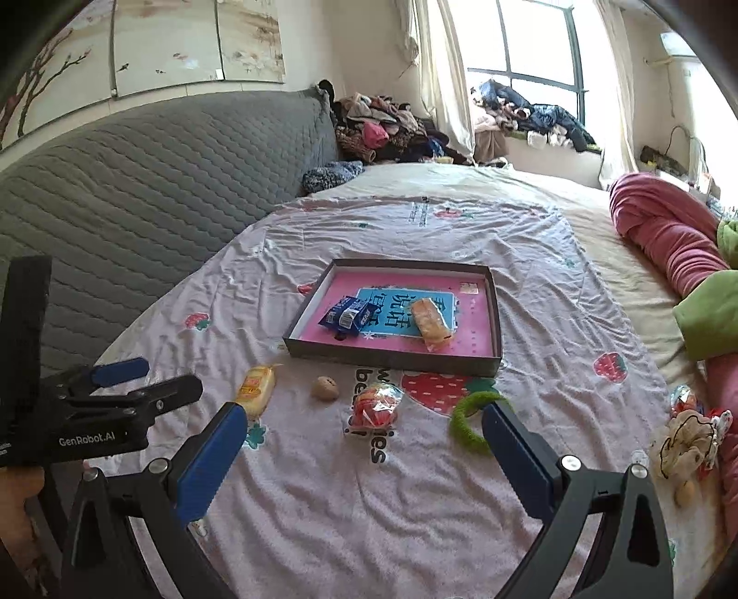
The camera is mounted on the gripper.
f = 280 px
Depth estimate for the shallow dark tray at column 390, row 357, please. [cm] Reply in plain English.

37.0 centimetres.

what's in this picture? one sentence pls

A gripper's view of a bed with a strawberry-print sheet, holding a shallow pink-lined box and a few small wrapped items, with piles of clothes in the background.

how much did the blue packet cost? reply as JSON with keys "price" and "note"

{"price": null, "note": "can't tell the price from the photo"}

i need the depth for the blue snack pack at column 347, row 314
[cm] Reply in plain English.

The blue snack pack at column 347, row 314 sits about 43.0 centimetres away.

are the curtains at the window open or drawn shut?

They're open.

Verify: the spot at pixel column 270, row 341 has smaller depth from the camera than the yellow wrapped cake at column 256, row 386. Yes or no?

no

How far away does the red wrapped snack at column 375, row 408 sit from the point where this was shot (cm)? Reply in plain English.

About 27.7 centimetres from the camera.

